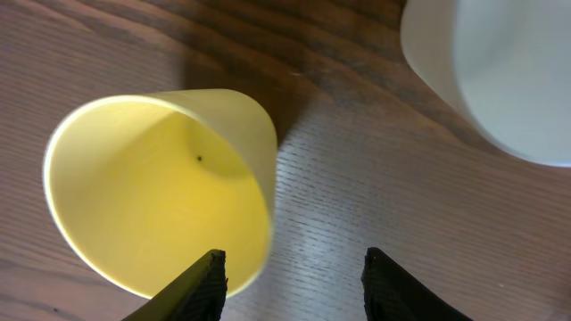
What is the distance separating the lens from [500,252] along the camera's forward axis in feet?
0.604

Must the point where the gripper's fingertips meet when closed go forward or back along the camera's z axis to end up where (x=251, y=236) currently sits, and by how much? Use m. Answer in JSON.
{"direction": "forward", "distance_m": 0.026}

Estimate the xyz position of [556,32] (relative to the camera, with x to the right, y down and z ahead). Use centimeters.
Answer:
(12.7, -6.1, 13.6)

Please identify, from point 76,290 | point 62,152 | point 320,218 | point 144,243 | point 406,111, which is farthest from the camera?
point 76,290

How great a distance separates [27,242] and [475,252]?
1.048 ft

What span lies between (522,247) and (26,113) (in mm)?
320

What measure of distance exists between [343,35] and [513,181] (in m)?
0.128

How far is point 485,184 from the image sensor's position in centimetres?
16.7

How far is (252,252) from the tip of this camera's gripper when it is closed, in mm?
17

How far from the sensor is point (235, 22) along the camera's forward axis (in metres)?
0.147

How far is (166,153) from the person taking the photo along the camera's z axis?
15.0 centimetres

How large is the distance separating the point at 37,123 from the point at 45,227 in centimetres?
8.2

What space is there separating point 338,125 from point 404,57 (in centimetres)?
4.8

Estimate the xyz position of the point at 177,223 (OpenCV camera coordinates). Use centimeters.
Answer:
(-5.2, 2.9, 13.5)

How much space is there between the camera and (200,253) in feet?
0.411

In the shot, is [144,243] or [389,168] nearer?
[144,243]

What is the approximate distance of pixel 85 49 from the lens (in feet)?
0.519

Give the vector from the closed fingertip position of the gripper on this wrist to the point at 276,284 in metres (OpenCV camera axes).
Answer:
(-0.007, 0.056, 0.115)

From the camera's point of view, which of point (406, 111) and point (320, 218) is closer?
point (406, 111)

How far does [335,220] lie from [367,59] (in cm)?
9.8

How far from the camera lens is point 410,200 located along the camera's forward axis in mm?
175

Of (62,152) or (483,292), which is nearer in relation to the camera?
(62,152)

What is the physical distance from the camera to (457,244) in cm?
18.5

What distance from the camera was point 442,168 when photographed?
0.544 ft

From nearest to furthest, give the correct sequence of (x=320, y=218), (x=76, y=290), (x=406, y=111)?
(x=406, y=111)
(x=320, y=218)
(x=76, y=290)

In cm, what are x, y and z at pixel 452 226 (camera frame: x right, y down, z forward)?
(10.3, 4.1, 18.0)

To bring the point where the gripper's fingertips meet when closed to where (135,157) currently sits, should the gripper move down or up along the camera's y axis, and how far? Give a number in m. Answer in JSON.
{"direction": "up", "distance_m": 0.035}
